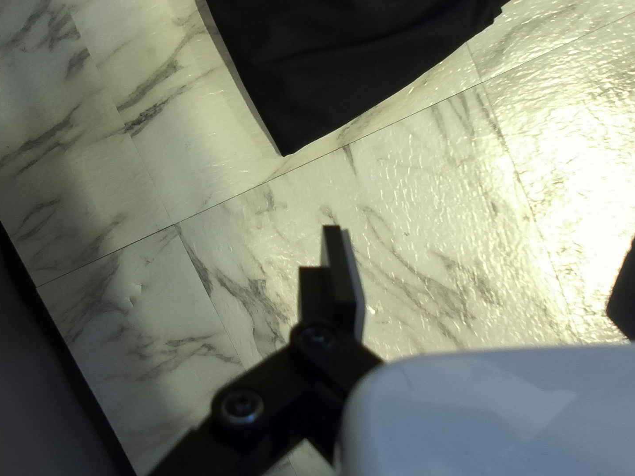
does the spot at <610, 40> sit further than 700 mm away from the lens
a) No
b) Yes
a
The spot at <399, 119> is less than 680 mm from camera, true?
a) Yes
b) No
a
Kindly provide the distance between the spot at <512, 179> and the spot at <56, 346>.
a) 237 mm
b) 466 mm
b
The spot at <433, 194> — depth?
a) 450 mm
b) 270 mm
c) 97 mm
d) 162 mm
a
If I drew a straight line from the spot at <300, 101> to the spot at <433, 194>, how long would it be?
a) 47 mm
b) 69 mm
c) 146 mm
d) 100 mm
c
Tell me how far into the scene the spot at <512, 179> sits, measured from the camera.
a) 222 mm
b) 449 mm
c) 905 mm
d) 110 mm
b
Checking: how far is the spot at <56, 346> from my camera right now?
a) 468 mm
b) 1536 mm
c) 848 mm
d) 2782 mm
a
